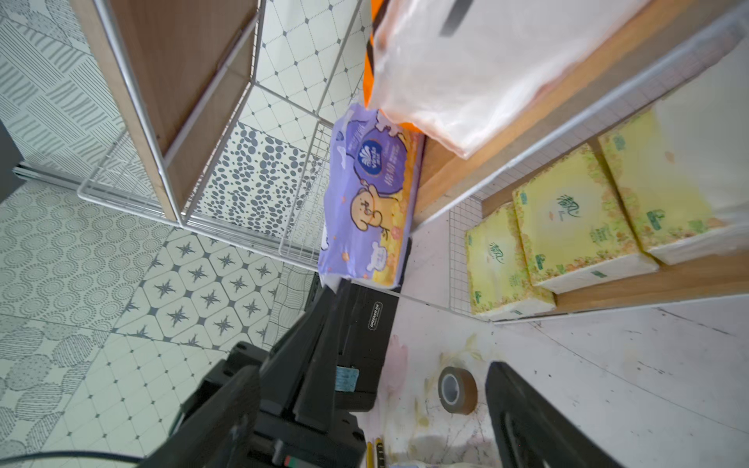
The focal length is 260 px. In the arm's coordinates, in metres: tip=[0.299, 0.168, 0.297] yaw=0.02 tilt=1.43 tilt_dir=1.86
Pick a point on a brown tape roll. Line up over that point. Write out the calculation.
Brown tape roll: pixel (457, 390)
Where the gripper would land: right of the image
Offset right in the image ≈ -0.224 m
Offset up in the image ≈ 0.090 m
Image right, in the arm's axes = (cos(yaw), sin(yaw)) = (cos(0.02), sin(0.02)) = (1.000, 0.020)
Image up, in the arm's axes = (-sin(yaw), cos(yaw)) = (-0.020, 1.000)
Move = offset right · image right + offset up · image up = -0.224 · (1.000, 0.020) + 0.090 · (-0.020, 1.000) = (-0.226, 0.086) m
Target = tip + move = (0.299, 0.168) + (-0.226, 0.086) = (0.073, 0.254) m
Distance to move = √((-0.226)² + 0.086²) = 0.242 m
Already lined up (within 0.02 m)? 0.242 ≥ 0.02, so no
